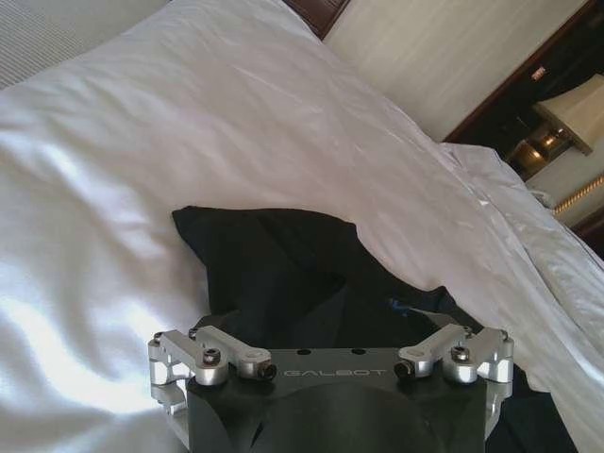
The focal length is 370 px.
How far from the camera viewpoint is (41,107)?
0.28m

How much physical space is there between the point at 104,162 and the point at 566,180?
267.7 cm

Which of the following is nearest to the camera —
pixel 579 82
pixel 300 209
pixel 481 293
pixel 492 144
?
pixel 300 209

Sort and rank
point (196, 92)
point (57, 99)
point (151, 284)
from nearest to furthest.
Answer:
point (151, 284)
point (57, 99)
point (196, 92)

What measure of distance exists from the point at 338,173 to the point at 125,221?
340 mm

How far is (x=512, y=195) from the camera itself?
1.27 meters

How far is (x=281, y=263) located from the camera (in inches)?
12.12

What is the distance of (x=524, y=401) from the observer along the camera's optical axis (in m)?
0.48

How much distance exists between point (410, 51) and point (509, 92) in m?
0.93

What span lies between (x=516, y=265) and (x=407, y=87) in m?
2.82

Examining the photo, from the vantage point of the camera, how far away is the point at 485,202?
1.20 metres

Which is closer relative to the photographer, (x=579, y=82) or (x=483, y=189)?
(x=483, y=189)

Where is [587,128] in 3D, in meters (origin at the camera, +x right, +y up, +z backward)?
(1.571, 0.582, -2.061)

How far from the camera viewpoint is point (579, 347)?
758 millimetres

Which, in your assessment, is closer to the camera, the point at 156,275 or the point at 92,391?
the point at 92,391

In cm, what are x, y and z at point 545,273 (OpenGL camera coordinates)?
(66.4, -11.1, -102.6)

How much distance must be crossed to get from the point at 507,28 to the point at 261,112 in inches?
131.49

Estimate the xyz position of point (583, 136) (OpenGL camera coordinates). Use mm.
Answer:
(1563, 545, -2078)

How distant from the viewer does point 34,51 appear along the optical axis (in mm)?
579

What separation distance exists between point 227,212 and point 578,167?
2630 mm

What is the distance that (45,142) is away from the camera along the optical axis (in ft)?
0.83

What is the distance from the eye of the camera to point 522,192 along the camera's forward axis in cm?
127.8

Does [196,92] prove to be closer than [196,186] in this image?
No
